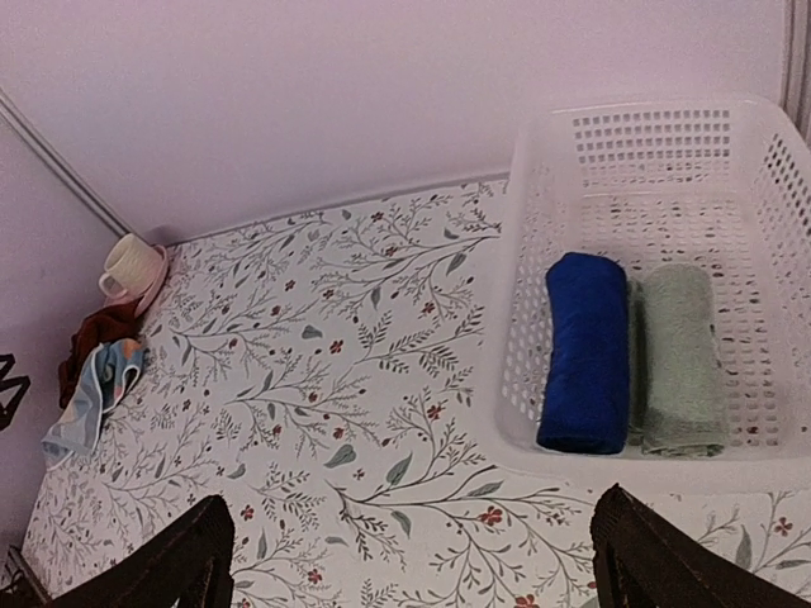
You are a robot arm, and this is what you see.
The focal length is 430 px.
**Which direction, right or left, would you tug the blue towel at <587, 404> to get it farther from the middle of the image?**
right

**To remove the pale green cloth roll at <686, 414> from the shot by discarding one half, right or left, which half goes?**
right

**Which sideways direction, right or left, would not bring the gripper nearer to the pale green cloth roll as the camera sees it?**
left

